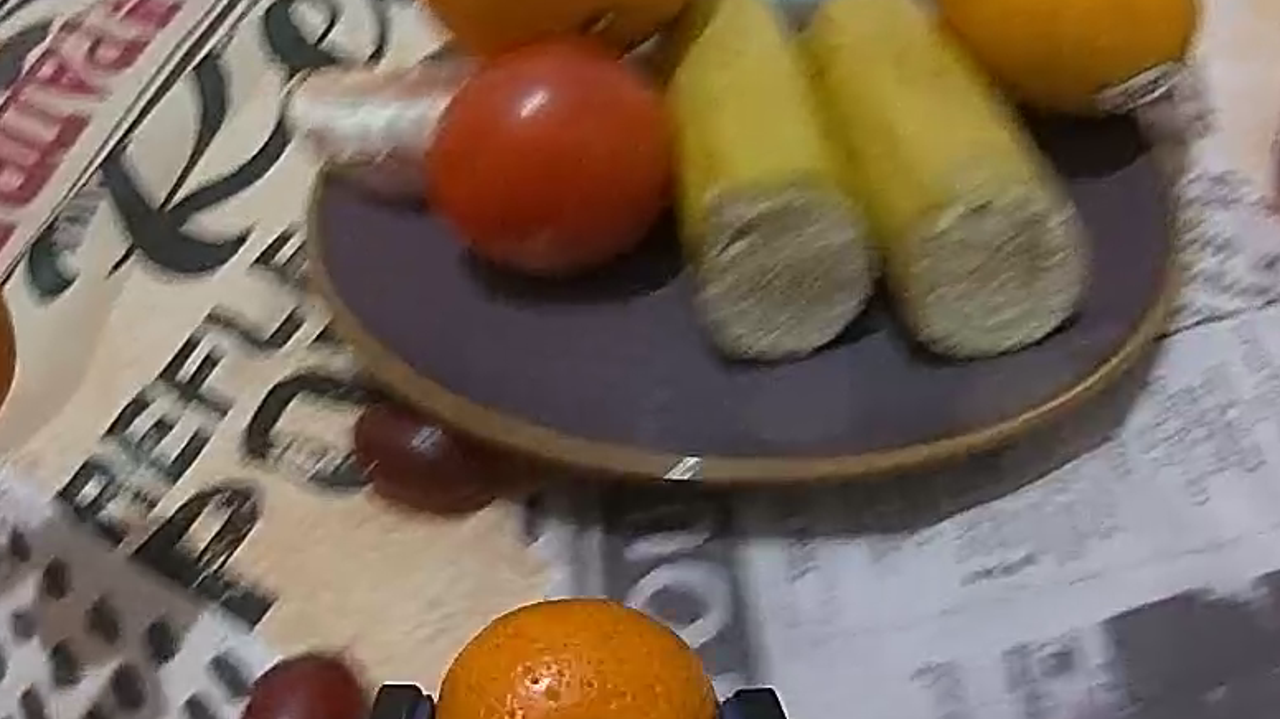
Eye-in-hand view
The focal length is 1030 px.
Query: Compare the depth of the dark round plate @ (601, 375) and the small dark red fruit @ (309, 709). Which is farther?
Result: The dark round plate sits farther back.
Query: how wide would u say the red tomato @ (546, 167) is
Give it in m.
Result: It measures about 0.047 m.
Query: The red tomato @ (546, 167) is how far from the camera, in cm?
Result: 18.5 cm.
